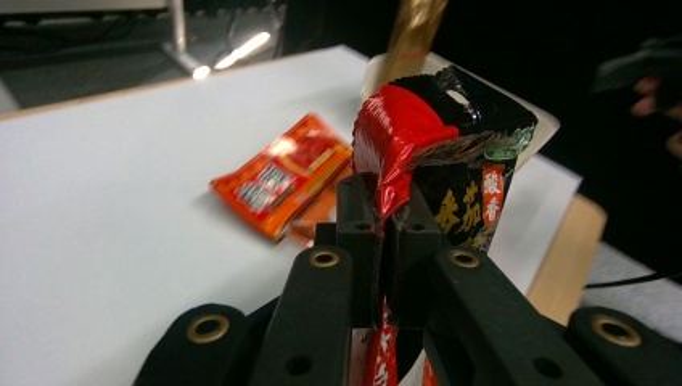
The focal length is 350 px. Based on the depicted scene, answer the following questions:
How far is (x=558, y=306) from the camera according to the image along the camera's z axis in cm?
37.2

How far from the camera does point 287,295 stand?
6.2cm

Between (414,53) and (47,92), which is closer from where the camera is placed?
(414,53)

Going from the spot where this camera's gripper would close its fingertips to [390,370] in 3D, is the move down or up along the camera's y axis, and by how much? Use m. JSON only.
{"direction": "down", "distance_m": 0.039}

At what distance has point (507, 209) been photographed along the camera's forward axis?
443 mm

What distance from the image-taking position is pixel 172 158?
0.368m

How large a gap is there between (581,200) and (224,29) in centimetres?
215.4

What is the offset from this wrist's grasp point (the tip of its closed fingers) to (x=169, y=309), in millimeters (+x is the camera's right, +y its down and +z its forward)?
(-136, 79, 142)

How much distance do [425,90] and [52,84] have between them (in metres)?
1.785

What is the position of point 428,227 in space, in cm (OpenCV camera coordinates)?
(2.0, 0.8, 7.9)

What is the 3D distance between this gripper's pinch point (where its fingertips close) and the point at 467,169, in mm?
42

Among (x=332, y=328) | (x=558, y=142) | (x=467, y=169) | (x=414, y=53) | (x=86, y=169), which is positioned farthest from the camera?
(x=558, y=142)

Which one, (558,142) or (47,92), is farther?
(47,92)

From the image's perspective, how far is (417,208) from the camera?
8.9 cm

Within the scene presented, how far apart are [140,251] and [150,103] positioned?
22.7 centimetres

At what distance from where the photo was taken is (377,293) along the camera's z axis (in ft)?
0.273

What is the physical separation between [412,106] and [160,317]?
237 mm

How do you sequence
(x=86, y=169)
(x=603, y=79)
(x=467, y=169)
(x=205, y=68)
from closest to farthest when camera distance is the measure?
(x=467, y=169) → (x=603, y=79) → (x=86, y=169) → (x=205, y=68)

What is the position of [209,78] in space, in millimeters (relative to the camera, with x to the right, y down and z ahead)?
(-189, -167, 507)

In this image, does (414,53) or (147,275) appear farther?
(414,53)

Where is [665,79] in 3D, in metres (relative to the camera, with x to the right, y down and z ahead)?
(0.270, -0.094, 0.288)

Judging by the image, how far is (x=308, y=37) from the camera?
1.555 m

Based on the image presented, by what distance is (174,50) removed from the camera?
68.03 inches

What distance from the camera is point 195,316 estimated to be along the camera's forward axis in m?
0.059

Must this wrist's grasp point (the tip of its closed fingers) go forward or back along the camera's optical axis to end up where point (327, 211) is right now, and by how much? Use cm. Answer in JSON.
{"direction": "forward", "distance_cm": 22.2}

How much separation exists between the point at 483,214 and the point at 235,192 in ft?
0.833

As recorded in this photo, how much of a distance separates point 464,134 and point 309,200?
0.843 feet
